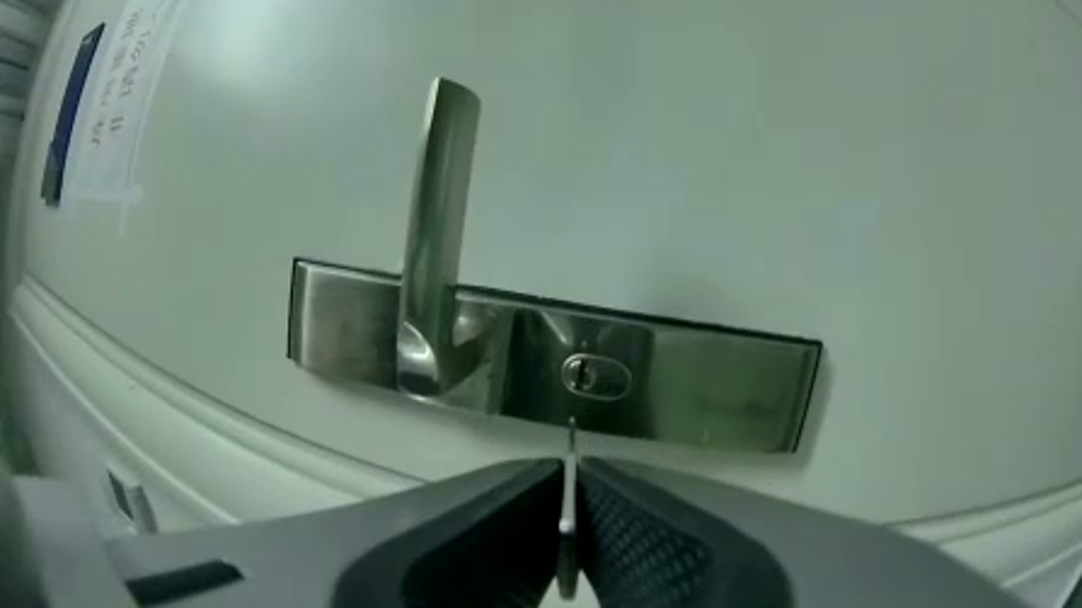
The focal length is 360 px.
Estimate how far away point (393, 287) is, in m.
0.194
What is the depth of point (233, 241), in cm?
21.4
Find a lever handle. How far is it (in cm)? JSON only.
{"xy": [436, 221], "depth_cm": 13.7}
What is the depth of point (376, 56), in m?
0.202
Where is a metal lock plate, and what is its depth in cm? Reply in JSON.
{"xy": [732, 386], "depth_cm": 18.6}
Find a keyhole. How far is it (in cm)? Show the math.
Position in the image: (594, 376)
Edge pixels: (559, 372), (629, 381)
Apparent size = √((629 − 559)² + (381 − 372)²) = 71 px
Real size ≈ 3.7 cm
Depth = focal length × real size ÷ apparent size = 360 × 3.7 ÷ 71 = 18.8 cm
